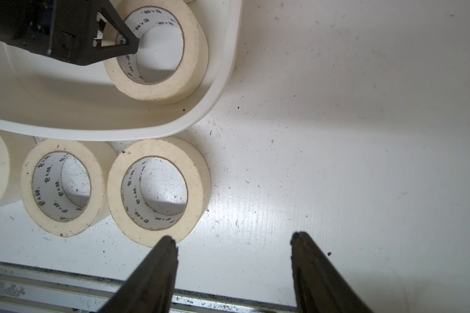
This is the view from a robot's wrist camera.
What is the forward (approach-axis) distance from the jaw tips to the white plastic tub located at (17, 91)? 7.9 inches
What advance is still needed to bring the fingertips level with the roll located at (142, 223)? 4.2 inches
In the wrist view, how should the gripper be shifted to sit in line with the white plastic tub? left 11.2 inches, up 0.5 inches
Is the target, the roll located at (142, 223), left or right of where the fingers are? left
